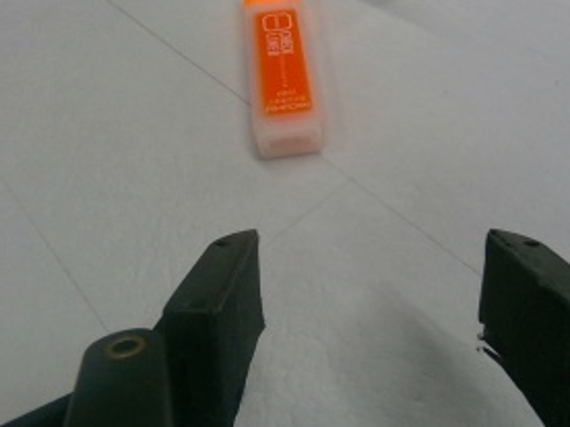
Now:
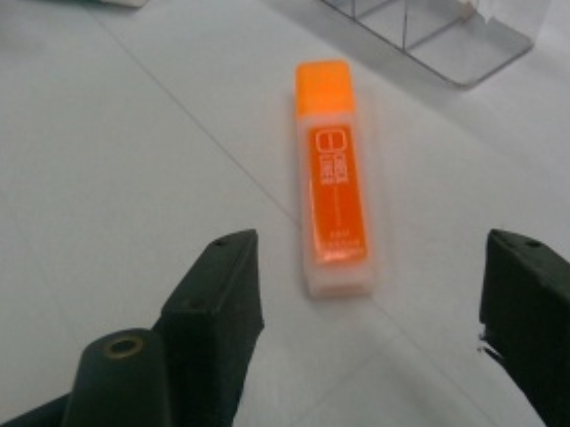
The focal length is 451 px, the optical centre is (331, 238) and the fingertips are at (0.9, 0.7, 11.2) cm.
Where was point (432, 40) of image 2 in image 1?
out of view
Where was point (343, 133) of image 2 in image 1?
[289, 15]
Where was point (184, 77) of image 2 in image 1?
out of view
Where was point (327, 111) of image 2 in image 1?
out of view
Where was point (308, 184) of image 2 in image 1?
[255, 58]
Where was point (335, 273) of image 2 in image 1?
[282, 125]
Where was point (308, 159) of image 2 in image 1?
[255, 38]
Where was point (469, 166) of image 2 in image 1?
[414, 49]
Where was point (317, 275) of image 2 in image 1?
[264, 129]
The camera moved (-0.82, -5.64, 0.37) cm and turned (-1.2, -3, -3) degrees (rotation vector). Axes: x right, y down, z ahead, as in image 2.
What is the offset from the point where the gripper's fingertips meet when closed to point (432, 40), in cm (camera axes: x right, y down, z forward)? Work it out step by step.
In image 1: out of view, so can't triangulate
Estimated depth ≈ 24.3 cm
Right of the camera = (x - centre x) · depth / focal length = (432 - 331) · 24.3 / 451 = 5.4 cm
Down from the camera = (y - centre y) · depth / focal length = (40 - 238) · 24.3 / 451 = -10.7 cm
Offset = (right, down, depth) - fingertips = (5.4, -10.7, 24.3) - (0.9, 0.7, 11.2) = (4.5, -11.4, 13.1) cm
Between the fingers? no
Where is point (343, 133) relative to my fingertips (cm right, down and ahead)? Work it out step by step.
In image 1: (289, 15)
Lens distortion: small
Without the rotation = (289, 15) rotated by (1.2, 3, 3) degrees = (324, 2)
Parallax in y = 2 - 133 = -131 px
Pixels from centre = 2 - 238 = -236 px
Depth = (focal length · move down - pixels from centre · move ahead) / parallax = (451 · (-5.64) - (-236) · 0.37) / (-131) = (-2543.64 - (-87.32)) / (-131) = -2456.32 / (-131) = 18.8 cm
Right of the camera = (x - centre x) · depth / focal length = (343 - 331) · 18.8 / 451 = 0.5 cm
Down from the camera = (y - centre y) · depth / focal length = (133 - 238) · 18.8 / 451 = -4.4 cm
Offset = (right, down, depth) - fingertips = (0.5, -4.4, 18.8) - (0.9, 0.7, 11.2) = (-0.4, -5.1, 7.6) cm
Between the fingers? no
